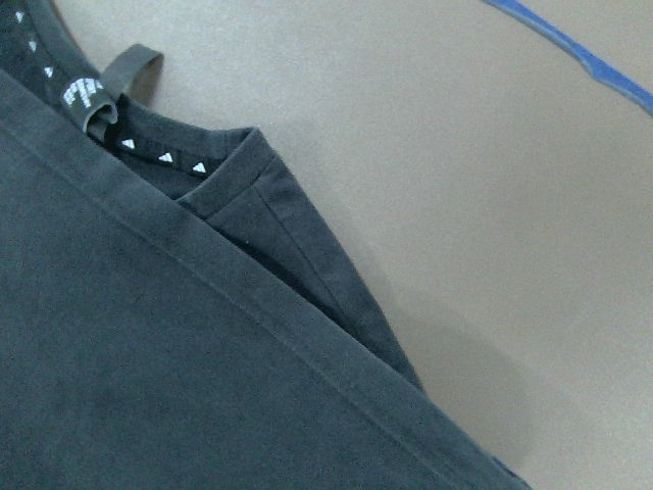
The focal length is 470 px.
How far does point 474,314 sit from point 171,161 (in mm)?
162

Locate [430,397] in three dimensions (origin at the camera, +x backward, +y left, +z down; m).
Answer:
(-0.212, -0.046, 0.069)

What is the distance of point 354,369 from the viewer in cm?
20.9

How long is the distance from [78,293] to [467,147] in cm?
20.2

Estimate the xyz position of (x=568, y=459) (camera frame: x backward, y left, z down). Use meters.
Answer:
(-0.203, -0.104, 0.094)

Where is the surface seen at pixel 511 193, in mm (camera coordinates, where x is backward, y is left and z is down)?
(-216, -84, -23)

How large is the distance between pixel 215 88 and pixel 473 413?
198 millimetres

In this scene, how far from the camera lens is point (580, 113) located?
215mm

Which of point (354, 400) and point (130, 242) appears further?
point (130, 242)

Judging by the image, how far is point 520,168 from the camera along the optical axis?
0.709 feet

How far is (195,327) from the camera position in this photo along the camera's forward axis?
0.22 metres

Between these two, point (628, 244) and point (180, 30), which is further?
point (180, 30)

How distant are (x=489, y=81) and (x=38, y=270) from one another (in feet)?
0.79

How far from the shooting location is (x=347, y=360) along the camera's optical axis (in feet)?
0.69

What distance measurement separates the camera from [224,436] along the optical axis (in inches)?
8.49

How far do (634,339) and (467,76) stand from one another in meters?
0.14

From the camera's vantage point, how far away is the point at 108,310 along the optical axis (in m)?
0.23

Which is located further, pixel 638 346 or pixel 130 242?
pixel 130 242

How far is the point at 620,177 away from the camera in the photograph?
21.1 cm

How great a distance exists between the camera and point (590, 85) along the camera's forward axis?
0.708 ft

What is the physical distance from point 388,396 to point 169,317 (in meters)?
0.11
